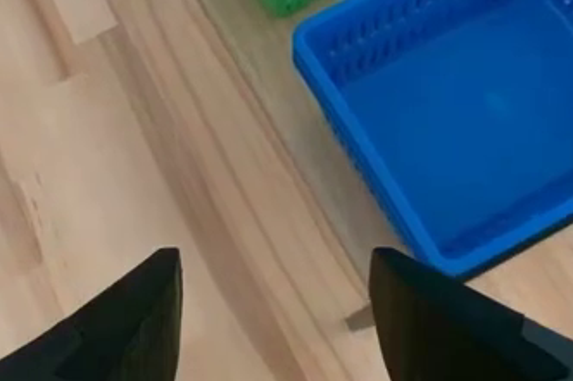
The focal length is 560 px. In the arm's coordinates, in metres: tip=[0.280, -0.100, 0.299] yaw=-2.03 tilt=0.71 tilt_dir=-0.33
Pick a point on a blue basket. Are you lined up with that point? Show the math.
Blue basket: pixel (527, 83)
Spot straight below the gripper: (294, 345)
Gap right in the picture ≈ 0.118 m
Gap up in the picture ≈ 0.112 m
Picture right, in the arm's axes = (cos(yaw), sin(yaw)) = (cos(-2.03), sin(-2.03)) = (-0.443, -0.896)
Picture up, in the arm's axes = (-sin(yaw), cos(yaw)) = (0.896, -0.443)
Move = gap right × picture right + gap up × picture up = 0.118 × (-0.443, -0.896) + 0.112 × (0.896, -0.443) = (0.048, -0.155) m
Target = tip + move = (0.280, -0.100) + (0.048, -0.155) = (0.328, -0.255) m
Length of the move = √(0.048² + (-0.155)²) = 0.162 m
Lined up (within 0.02 m)? 0.162 ≥ 0.02, so no
